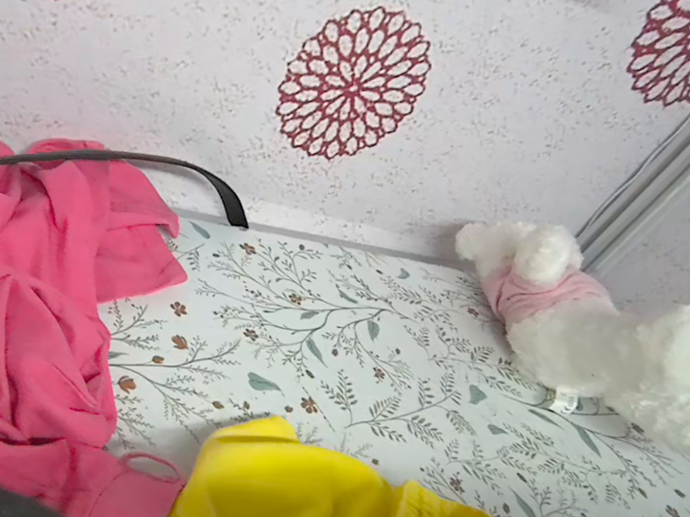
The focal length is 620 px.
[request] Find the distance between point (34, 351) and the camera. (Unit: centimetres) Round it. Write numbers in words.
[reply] Thirty-seven centimetres.
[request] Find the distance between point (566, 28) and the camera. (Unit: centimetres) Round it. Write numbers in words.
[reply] Seventy-five centimetres.
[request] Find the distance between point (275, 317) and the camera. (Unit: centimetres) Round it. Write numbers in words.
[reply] Sixty-one centimetres.
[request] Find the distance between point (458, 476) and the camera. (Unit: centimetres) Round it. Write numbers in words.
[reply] Fifty-nine centimetres.
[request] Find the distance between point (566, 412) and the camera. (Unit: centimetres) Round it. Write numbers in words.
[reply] Seventy-five centimetres.
